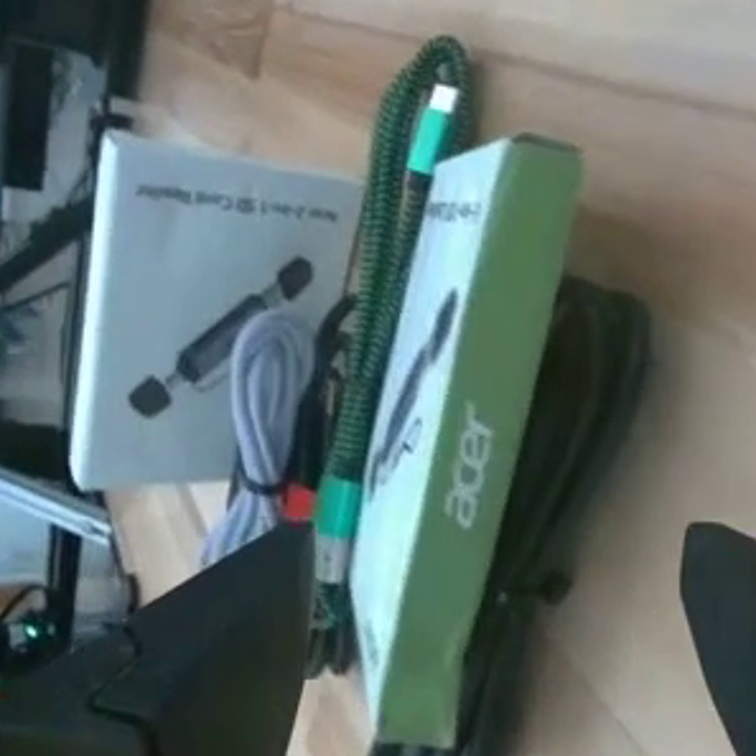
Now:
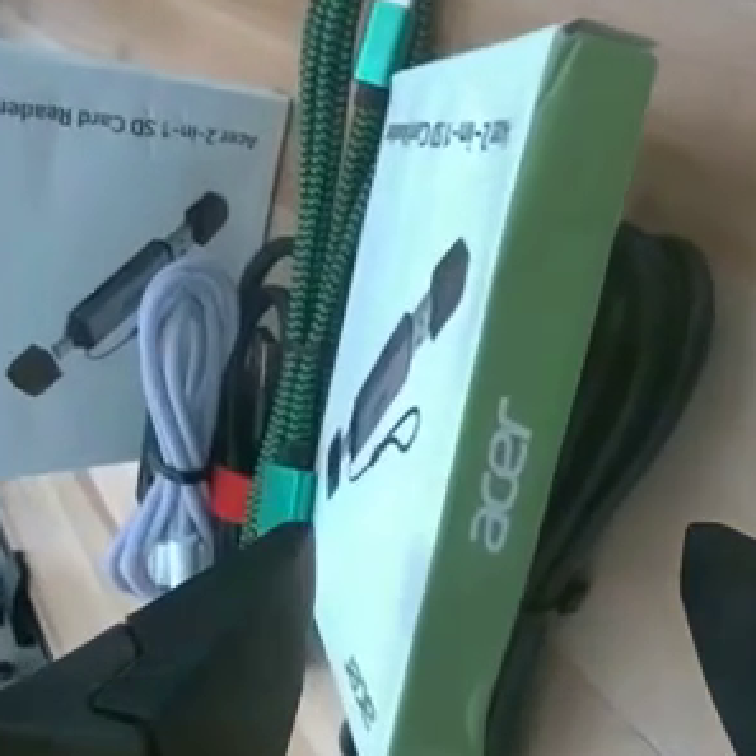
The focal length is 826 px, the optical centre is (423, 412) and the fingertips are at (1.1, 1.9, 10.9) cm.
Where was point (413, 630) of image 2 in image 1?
[403, 583]
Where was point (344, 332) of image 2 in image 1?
[389, 370]
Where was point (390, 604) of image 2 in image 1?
[391, 567]
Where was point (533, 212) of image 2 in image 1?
[489, 270]
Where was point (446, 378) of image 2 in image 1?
[435, 392]
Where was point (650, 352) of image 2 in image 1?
[598, 380]
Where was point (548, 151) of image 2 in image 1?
[500, 227]
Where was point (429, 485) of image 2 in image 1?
[420, 475]
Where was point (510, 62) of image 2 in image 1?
[485, 160]
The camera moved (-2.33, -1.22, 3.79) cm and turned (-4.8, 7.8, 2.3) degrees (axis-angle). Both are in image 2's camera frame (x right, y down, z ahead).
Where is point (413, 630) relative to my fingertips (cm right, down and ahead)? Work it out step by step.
Match in image 1: (403, 583)
Lens distortion: small
With the camera's turn undone = (403, 583) rotated by (4.8, -7.8, -2.3) degrees = (296, 516)
Disparity in x = 296 - 413 = -117 px
Pixels from centre = 296 - 423 = -127 px
Depth = (focal length * move right - pixels from centre * move ahead) / disparity = (826 * (-2.33) - (-127) * 3.79) / (-117) = (-1924.58 - (-481.33)) / (-117) = -1443.25 / (-117) = 12.3 cm
Right of the camera = (x - centre x) * depth / focal length = (413 - 423) * 12.3 / 826 = -0.1 cm
Down from the camera = (y - centre y) * depth / focal length = (630 - 412) * 12.3 / 826 = 3.2 cm
From the fingertips = (right, down, depth) - fingertips = (-0.1, 3.2, 12.3) - (1.1, 1.9, 10.9) = (-1.2, 1.3, 1.4) cm
Would the fingertips close on that exact spot? maybe
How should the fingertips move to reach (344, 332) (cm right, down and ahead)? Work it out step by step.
Match in image 1: (389, 370)
Lens distortion: small
With the camera's turn undone = (389, 370) rotated by (4.8, -7.8, -2.3) degrees = (271, 303)
Disparity in x = 271 - 344 = -73 px
Pixels from centre = 271 - 423 = -152 px
Depth = (focal length * move right - pixels from centre * move ahead) / disparity = (826 * (-2.33) - (-152) * 3.79) / (-73) = (-1924.58 - (-576.08)) / (-73) = -1348.5 / (-73) = 18.5 cm
Right of the camera = (x - centre x) * depth / focal length = (344 - 423) * 18.5 / 826 = -1.8 cm
Down from the camera = (y - centre y) * depth / focal length = (332 - 412) * 18.5 / 826 = -1.8 cm
From the fingertips = (right, down, depth) - fingertips = (-1.8, -1.8, 18.5) - (1.1, 1.9, 10.9) = (-2.9, -3.7, 7.6) cm
Would the fingertips close on that exact spot? no
